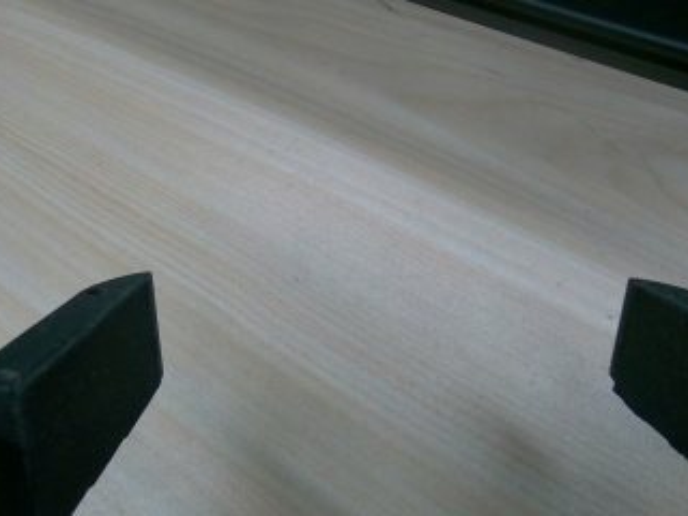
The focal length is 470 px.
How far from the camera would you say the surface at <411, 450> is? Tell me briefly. It's 11.3cm away.
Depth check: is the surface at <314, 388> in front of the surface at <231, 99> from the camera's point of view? Yes
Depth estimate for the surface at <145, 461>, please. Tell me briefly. Maybe 11.4cm.
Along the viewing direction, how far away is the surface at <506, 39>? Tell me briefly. Around 19.2cm.
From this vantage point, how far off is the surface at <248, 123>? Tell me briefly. 17.2cm or so.
